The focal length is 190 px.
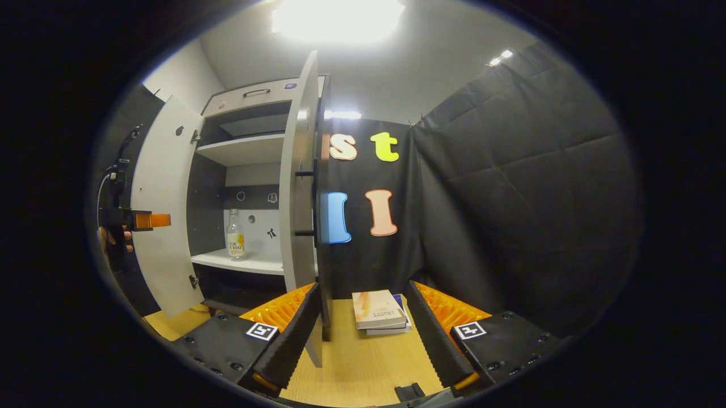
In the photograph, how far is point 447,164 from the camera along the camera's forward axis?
3.071ft

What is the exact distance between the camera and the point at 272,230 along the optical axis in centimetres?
75.1

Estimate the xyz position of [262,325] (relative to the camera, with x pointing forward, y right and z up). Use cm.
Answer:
(6.6, -5.3, -7.1)

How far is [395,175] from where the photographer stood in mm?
1202

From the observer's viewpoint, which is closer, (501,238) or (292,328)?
(292,328)

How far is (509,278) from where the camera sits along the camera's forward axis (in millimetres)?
512

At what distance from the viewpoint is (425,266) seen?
3.486 ft

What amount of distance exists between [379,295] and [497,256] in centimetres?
57.1

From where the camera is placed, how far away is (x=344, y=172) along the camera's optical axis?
1109 mm

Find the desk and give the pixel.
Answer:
(363, 368)

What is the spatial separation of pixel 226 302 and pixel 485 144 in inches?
53.86

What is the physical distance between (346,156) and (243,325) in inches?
46.12

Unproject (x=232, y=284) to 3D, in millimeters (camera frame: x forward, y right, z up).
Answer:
(655, -646, -433)

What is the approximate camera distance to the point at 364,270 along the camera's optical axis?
1029 millimetres

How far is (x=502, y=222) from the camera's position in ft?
1.919

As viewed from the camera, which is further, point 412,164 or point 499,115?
point 412,164

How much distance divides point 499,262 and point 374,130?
1.249 m

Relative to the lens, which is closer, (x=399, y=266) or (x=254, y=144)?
(x=254, y=144)
